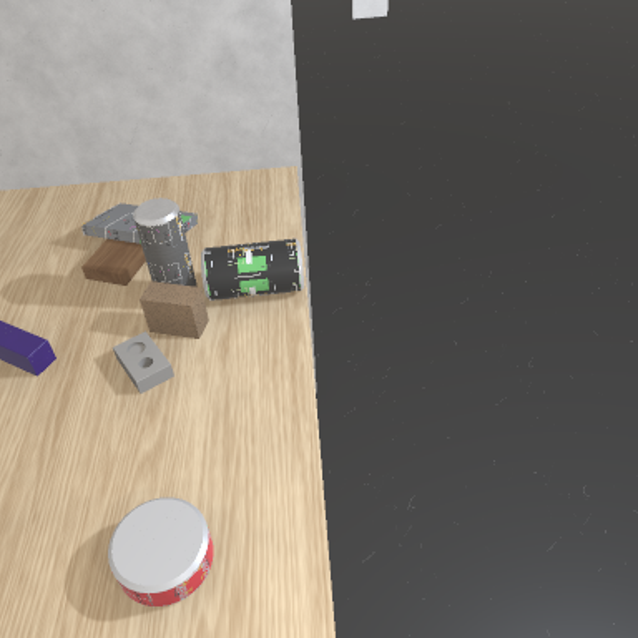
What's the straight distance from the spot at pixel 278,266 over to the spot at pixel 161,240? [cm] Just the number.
14.0
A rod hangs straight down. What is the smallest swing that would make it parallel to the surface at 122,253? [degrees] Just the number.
90
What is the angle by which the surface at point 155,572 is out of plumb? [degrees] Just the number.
90
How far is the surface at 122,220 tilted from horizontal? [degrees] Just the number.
15
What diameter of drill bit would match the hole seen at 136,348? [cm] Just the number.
2.1
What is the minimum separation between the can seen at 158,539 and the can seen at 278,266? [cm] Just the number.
27.7
